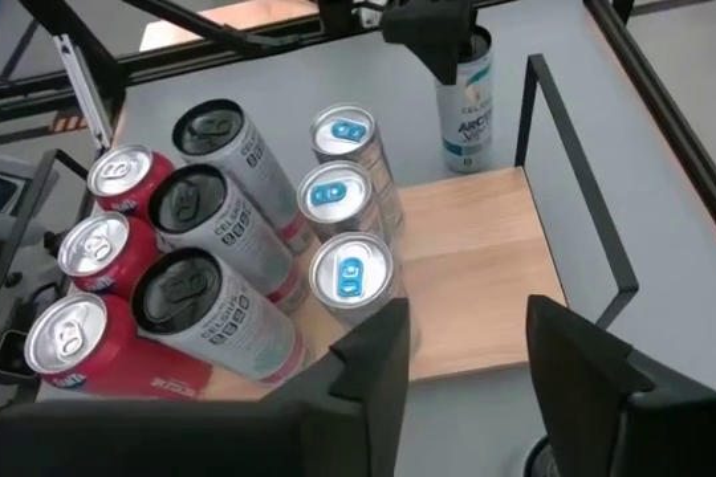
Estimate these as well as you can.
### Estimate the camera's range to the red cans seen at column 92, row 252. In cm, please.
30.8 cm

### What direction, left or right, puts the gripper in line with the red cans seen at column 92, row 252?
left

